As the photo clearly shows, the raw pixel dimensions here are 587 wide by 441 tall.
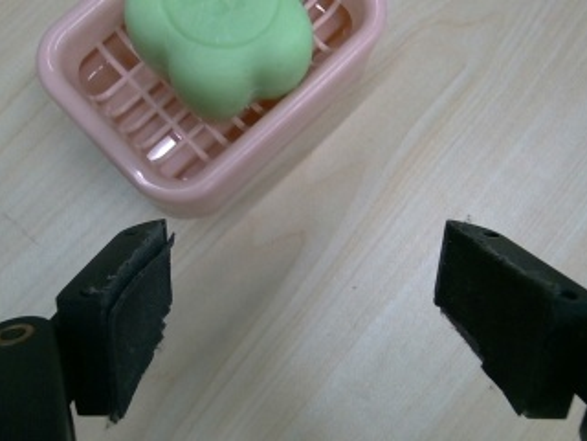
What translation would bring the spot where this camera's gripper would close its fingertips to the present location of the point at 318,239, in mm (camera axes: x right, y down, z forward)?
(8, 1, 62)

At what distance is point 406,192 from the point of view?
0.184 metres

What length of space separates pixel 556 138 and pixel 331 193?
0.114m

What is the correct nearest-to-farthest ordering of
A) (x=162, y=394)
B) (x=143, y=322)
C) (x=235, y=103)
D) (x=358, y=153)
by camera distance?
(x=143, y=322) → (x=235, y=103) → (x=162, y=394) → (x=358, y=153)

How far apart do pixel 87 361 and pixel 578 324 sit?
3.28 inches

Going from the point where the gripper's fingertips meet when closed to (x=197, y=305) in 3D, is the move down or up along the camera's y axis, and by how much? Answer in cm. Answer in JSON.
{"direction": "down", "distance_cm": 2.9}

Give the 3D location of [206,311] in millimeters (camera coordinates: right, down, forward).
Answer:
(-37, 38, 167)

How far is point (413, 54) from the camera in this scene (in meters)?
0.191

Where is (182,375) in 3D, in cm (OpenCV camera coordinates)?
(-4.6, 6.5, 16.3)

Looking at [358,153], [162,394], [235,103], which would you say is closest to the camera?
[235,103]

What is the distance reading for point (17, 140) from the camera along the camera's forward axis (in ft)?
0.535

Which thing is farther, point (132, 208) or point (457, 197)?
point (457, 197)

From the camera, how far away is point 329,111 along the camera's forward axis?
0.183 meters

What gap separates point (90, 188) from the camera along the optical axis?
165mm

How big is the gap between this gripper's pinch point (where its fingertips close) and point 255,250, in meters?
0.061

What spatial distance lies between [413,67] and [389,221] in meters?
0.074

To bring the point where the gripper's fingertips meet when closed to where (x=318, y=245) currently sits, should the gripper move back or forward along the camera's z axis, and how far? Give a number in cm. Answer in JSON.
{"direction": "forward", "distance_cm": 6.2}

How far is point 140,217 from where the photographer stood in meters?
0.167

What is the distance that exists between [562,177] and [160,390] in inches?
8.11

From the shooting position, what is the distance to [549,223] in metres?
0.192

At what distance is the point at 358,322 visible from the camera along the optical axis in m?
0.175

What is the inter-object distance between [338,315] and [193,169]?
0.087 m

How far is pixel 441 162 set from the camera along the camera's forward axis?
0.188 metres

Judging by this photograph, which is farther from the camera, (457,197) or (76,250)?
(457,197)

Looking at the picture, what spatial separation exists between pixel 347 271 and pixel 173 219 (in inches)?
3.10

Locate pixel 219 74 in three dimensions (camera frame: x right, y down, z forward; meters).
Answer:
(-0.023, -0.046, 0.124)
